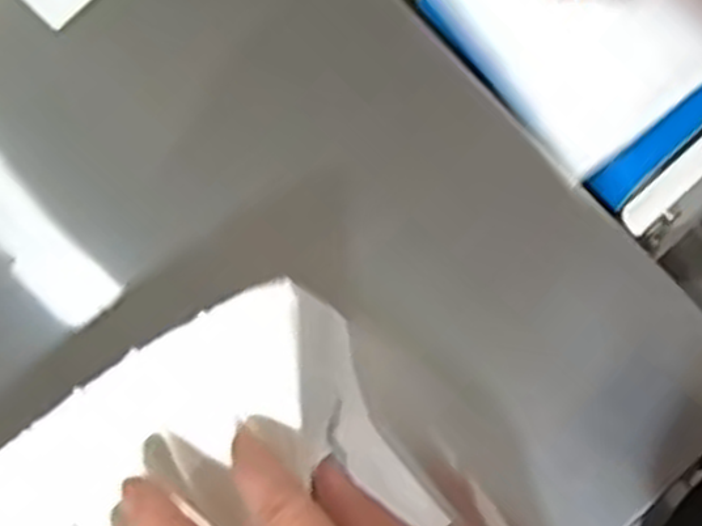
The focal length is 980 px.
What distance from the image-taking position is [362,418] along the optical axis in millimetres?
457

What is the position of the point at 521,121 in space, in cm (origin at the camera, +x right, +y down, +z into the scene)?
(8.5, -7.1, 48.3)

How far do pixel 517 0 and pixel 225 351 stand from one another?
0.215 metres

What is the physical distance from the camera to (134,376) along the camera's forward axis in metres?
0.387

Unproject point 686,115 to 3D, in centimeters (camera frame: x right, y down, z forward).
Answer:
(16.7, -7.4, 46.8)

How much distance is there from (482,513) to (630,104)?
240 mm

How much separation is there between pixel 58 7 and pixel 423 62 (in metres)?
0.191

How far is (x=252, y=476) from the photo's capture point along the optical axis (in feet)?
1.139

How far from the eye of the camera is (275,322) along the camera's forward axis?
1.257 ft

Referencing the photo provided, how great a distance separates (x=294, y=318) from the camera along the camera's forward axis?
1.257 feet

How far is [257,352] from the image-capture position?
38.1 centimetres

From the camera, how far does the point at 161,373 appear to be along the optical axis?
386mm

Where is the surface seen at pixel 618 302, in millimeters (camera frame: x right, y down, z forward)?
(145, 22, 518)

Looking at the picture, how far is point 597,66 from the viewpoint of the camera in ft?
1.513

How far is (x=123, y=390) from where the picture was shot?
1.270ft

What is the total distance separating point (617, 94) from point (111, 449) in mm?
270
